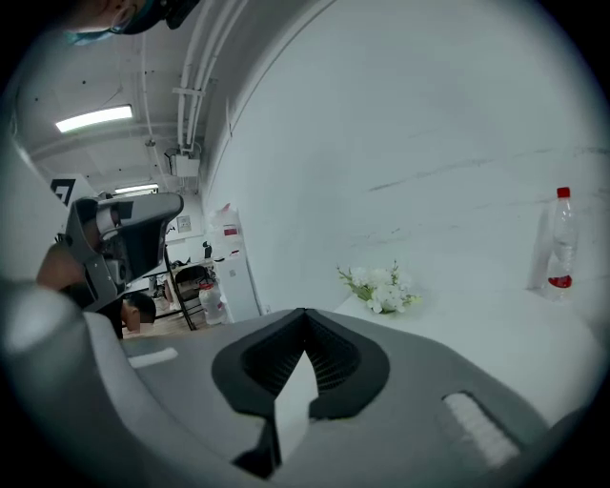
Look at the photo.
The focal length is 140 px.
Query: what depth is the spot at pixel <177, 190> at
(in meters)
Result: Depth: 3.590 m.
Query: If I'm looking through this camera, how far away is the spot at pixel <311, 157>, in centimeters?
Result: 53.7 cm from the camera.
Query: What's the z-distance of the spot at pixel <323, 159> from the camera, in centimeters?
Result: Looks like 49.6 cm.
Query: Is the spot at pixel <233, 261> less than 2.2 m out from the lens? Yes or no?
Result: Yes.
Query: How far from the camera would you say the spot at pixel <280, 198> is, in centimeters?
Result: Estimated at 73.9 cm.
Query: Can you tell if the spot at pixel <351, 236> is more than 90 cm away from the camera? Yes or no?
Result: No.
